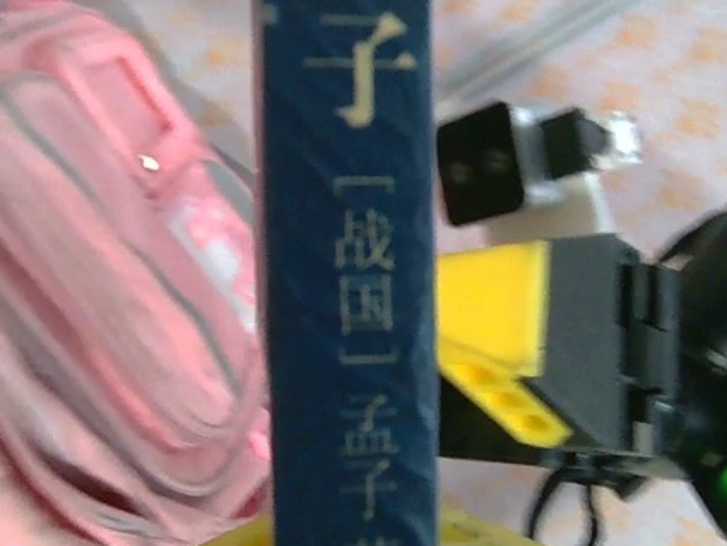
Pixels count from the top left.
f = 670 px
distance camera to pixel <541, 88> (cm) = 88.3
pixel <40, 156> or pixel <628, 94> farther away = pixel <628, 94>
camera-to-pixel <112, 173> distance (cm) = 39.8
